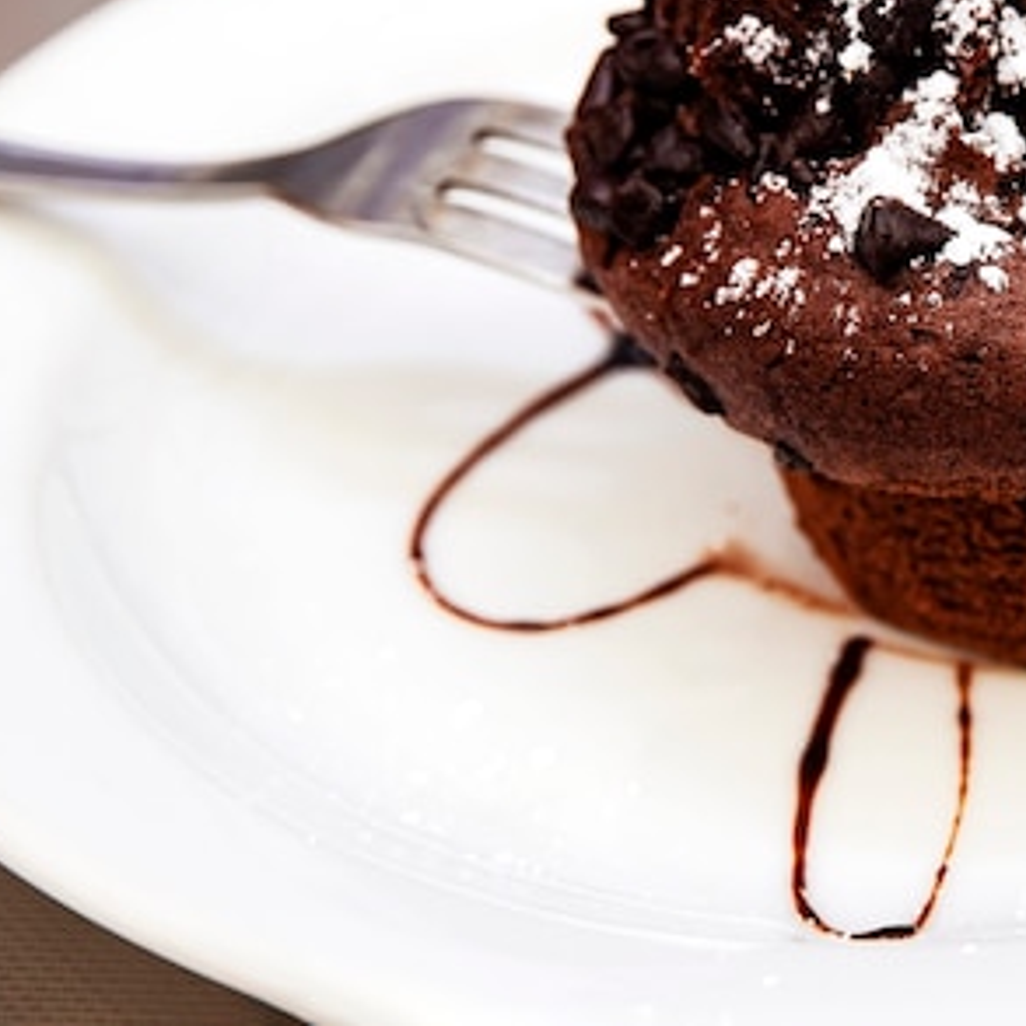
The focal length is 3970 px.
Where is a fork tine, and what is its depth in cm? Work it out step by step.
Location: (509, 243)
Edge pixels: (421, 208), (593, 292)
Span in pixels = sqrt((593 - 421)**2 + (292 - 208)**2) = 191 px
True span ~ 1.9 cm
Depth = focal length * true span / span in pixels = 3970 * 1.9 / 191 = 39.5 cm
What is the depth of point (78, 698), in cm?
33.9
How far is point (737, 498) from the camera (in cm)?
39.1
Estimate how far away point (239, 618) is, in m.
0.369
